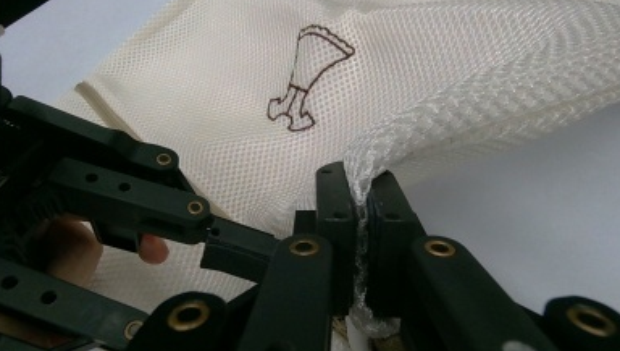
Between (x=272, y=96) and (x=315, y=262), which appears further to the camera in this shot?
(x=272, y=96)

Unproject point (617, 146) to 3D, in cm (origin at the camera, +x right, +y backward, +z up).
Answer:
(17.7, -19.5, 1.7)

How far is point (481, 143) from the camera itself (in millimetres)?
142

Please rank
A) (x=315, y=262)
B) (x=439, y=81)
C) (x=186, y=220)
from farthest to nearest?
(x=439, y=81)
(x=186, y=220)
(x=315, y=262)

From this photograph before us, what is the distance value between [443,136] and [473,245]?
0.273 ft

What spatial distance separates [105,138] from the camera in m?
0.12

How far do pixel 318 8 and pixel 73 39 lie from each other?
10.73 inches

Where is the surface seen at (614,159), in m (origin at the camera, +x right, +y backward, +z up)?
(0.172, -0.191, 0.009)

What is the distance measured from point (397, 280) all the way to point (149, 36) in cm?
32.4

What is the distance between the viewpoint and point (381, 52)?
0.774ft

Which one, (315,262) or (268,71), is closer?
(315,262)

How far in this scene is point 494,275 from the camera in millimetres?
173

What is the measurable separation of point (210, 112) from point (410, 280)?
0.23 meters

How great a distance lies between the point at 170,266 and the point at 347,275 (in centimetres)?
15.6

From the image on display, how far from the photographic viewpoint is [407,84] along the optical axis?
0.22m

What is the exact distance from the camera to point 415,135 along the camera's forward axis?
12.3cm

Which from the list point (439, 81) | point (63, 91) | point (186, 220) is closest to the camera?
point (186, 220)

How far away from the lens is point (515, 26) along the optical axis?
189 millimetres

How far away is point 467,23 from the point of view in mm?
207

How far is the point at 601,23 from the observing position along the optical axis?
0.16 m

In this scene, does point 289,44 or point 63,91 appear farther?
point 63,91

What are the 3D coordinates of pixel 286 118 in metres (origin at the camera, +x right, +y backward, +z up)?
(-0.016, -0.245, 0.039)

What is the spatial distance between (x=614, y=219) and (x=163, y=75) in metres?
0.32
